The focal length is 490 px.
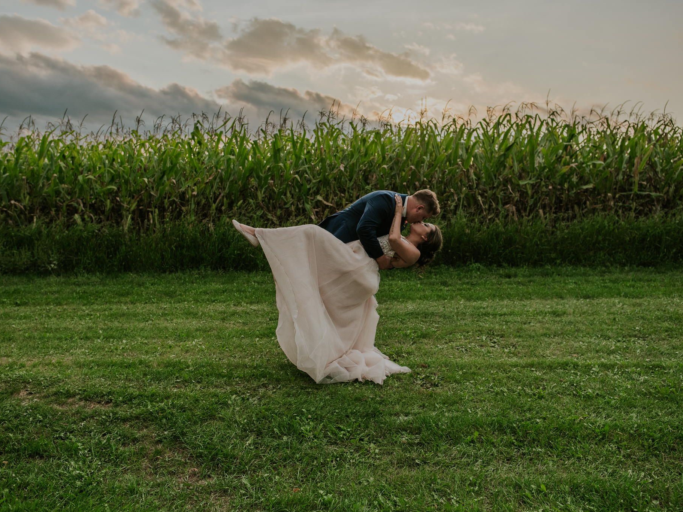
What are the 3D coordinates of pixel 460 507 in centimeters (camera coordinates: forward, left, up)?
(257, -63, -133)

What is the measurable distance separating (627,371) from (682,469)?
1.54m

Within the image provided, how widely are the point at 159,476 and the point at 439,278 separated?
19.5 ft

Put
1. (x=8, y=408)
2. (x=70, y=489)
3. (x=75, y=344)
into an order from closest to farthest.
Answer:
(x=70, y=489) < (x=8, y=408) < (x=75, y=344)

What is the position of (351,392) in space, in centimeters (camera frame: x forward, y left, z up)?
(392, -8, -110)

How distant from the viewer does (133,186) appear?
885cm

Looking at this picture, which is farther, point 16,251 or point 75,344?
point 16,251

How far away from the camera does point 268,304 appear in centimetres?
675

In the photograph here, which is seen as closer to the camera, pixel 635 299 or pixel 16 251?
pixel 635 299

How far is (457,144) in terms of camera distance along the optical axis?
948 centimetres

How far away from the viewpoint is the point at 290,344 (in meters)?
4.21

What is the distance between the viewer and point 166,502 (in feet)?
8.51

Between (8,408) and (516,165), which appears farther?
(516,165)

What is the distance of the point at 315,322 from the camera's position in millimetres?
4057

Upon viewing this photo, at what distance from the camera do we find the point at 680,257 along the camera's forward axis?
8854 mm

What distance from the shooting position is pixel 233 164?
8.99 meters

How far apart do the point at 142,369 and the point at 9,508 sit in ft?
6.04

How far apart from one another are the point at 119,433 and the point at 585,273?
766 cm

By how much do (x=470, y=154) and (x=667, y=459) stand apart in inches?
281

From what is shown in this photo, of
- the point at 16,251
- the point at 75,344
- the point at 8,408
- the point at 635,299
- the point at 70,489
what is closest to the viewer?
the point at 70,489

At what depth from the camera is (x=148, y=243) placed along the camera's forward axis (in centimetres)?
832

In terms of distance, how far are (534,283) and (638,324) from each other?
82.8 inches

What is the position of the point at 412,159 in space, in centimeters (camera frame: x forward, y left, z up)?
(948, -139, 188)
